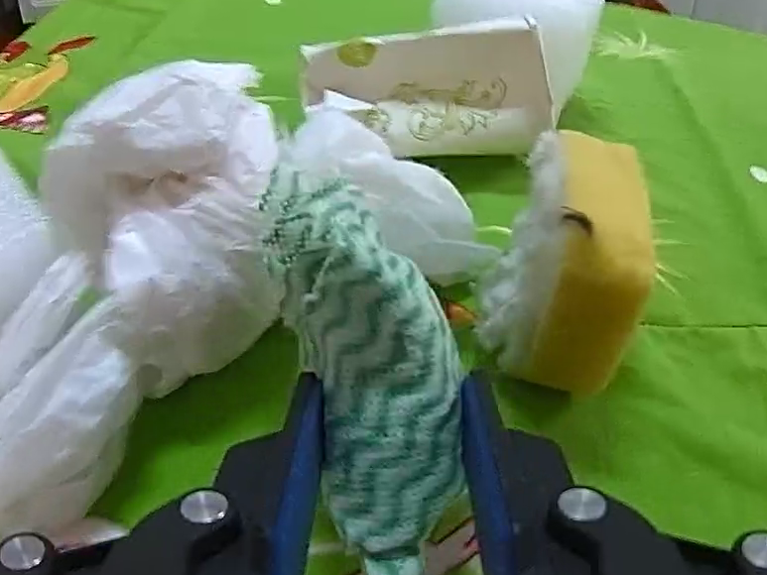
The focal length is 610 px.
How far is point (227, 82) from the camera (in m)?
0.148
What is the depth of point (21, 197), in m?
0.144
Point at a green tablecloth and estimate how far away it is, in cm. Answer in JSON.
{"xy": [745, 413], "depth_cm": 15.9}
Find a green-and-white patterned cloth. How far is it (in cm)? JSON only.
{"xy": [373, 344], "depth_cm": 10.9}
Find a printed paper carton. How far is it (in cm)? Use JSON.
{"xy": [438, 96], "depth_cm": 22.2}
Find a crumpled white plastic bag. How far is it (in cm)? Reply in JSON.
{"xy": [160, 225], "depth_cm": 14.1}
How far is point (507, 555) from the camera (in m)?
0.072
